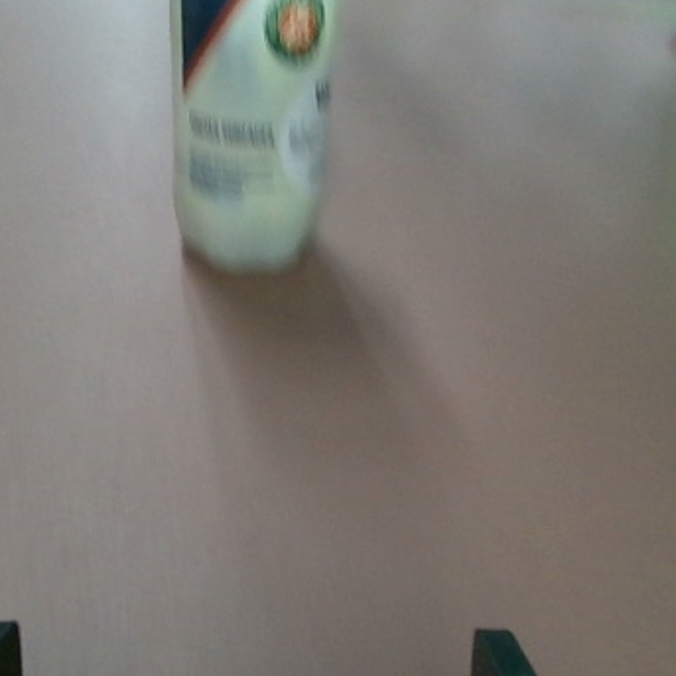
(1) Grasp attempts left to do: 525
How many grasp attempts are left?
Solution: There are 525 grasp attempts left.
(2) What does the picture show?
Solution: It shows the lower part of a pale green labelled container on an otherwise mostly bare surface, seen from above a gripper.
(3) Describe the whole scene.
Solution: A pale green container with a printed label stands on a plain brownish-grey surface, with its top cut off by the edge of the photo. It casts a soft shadow on the surface, and the image is blurry. Two dark tips, likely the gripper's fingers, show along the bottom edge.
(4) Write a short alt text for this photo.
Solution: A blurry pale green container with a printed label stands on a plain brownish-grey surface.
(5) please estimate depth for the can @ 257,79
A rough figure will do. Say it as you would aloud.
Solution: Thirty-two centimetres
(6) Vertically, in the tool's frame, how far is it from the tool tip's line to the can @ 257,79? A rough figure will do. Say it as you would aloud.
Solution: Up: eighteen centimetres
